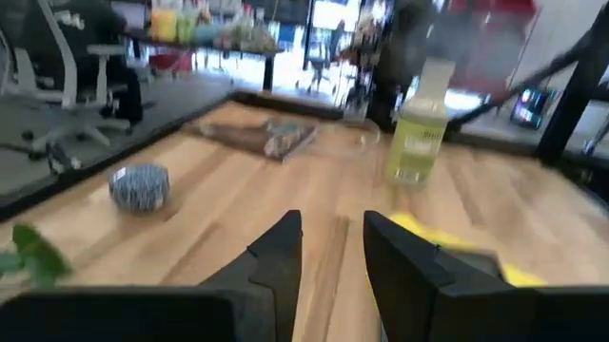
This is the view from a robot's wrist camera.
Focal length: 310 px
Q: Which is farther from the spot the photo was taken from, pixel x=31, y=127 or pixel x=217, y=313?
A. pixel x=31, y=127 B. pixel x=217, y=313
A: A. pixel x=31, y=127
Q: What's the length of the vector from pixel x=9, y=213 to pixel x=31, y=127?
A. 87 centimetres B. 195 centimetres C. 292 centimetres D. 131 centimetres
A: C. 292 centimetres
Q: How far does pixel x=593, y=214 lie from the point of view of this shot?
A. 200 centimetres B. 407 centimetres C. 99 centimetres D. 49 centimetres
A: D. 49 centimetres
